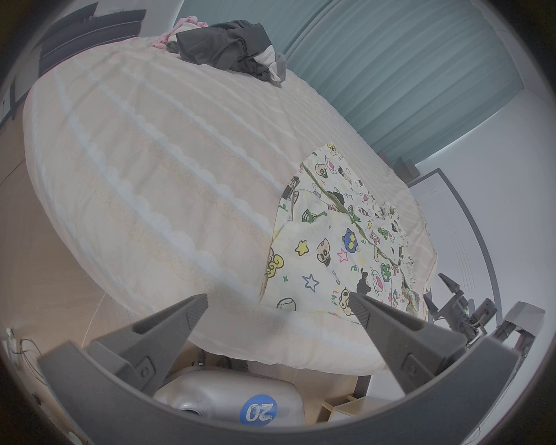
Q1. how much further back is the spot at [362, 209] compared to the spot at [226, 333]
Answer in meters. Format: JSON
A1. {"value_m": 0.255}

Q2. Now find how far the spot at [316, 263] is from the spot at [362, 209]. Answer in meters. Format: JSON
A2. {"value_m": 0.270}

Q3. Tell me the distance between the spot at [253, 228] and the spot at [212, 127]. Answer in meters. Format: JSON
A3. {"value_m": 0.181}

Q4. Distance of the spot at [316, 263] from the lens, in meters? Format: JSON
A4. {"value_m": 0.200}

